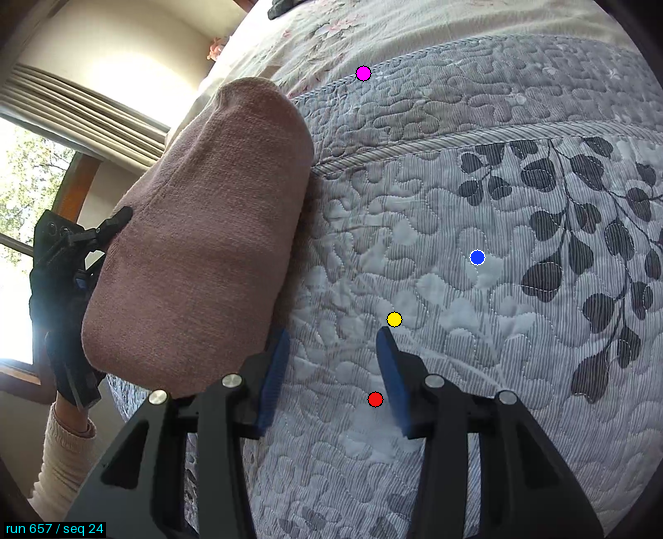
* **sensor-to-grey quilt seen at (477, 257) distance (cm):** 14
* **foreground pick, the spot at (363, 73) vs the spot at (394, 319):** spot at (394, 319)
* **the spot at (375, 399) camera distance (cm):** 15
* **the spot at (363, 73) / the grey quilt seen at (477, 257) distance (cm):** 28
